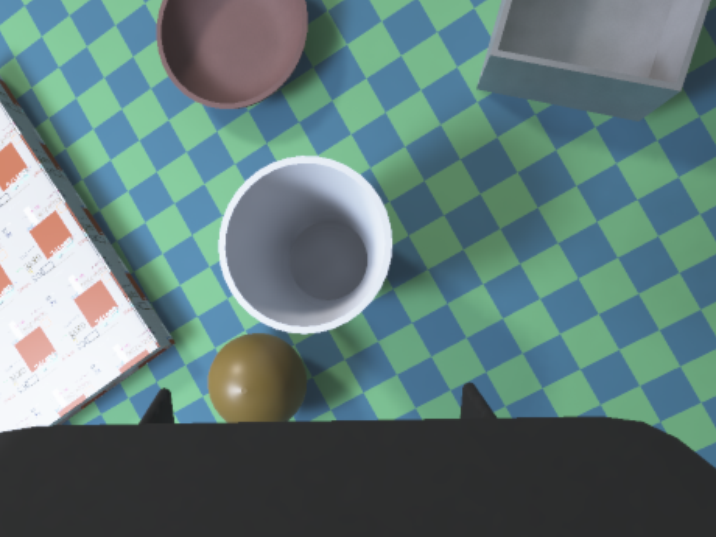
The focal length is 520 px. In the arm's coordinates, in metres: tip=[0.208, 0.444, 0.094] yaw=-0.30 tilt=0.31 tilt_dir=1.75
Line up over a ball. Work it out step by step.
Ball: at (257, 380)
Spot straight below the gripper: (356, 352)
Offset right in the picture ≈ -0.047 m
Offset up in the picture ≈ -0.009 m
Picture right, in the arm's axes = (cos(yaw), sin(yaw)) = (cos(-0.30), sin(-0.30)) = (0.955, -0.296)
Picture up, in the arm's axes = (-sin(yaw), cos(yaw)) = (0.296, 0.955)
Move = offset right * picture right + offset up * picture up = -0.047 * (0.955, -0.296) + (-0.009) * (0.296, 0.955) = (-0.048, 0.005) m
Target = tip + move = (0.208, 0.444) + (-0.048, 0.005) = (0.160, 0.449) m
Distance to move = sqrt((-0.048)^2 + 0.005^2) = 0.048 m
Lined up before the move (within 0.02 m)? 0.048 >= 0.02, so no
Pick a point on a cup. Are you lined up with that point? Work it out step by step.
Cup: at (305, 245)
Spot straight below the gripper: (356, 352)
Offset right in the picture ≈ -0.029 m
Offset up in the picture ≈ 0.065 m
Picture right, in the arm's axes = (cos(yaw), sin(yaw)) = (cos(-0.30), sin(-0.30)) = (0.955, -0.296)
Picture up, in the arm's axes = (-sin(yaw), cos(yaw)) = (0.296, 0.955)
Move = offset right * picture right + offset up * picture up = -0.029 * (0.955, -0.296) + 0.065 * (0.296, 0.955) = (-0.008, 0.071) m
Target = tip + move = (0.208, 0.444) + (-0.008, 0.071) = (0.200, 0.515) m
Distance to move = sqrt((-0.008)^2 + 0.071^2) = 0.071 m
Lined up (within 0.02 m)? 0.071 >= 0.02, so no
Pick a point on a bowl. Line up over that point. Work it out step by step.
Bowl: at (232, 31)
Spot straight below the gripper: (356, 352)
Offset right in the picture ≈ -0.071 m
Offset up in the picture ≈ 0.194 m
Picture right, in the arm's axes = (cos(yaw), sin(yaw)) = (cos(-0.30), sin(-0.30)) = (0.955, -0.296)
Picture up, in the arm's axes = (-sin(yaw), cos(yaw)) = (0.296, 0.955)
Move = offset right * picture right + offset up * picture up = -0.071 * (0.955, -0.296) + 0.194 * (0.296, 0.955) = (-0.010, 0.206) m
Target = tip + move = (0.208, 0.444) + (-0.010, 0.206) = (0.198, 0.650) m
Distance to move = sqrt((-0.010)^2 + 0.206^2) = 0.206 m
Lined up before the move (within 0.02 m)? 0.206 >= 0.02, so no
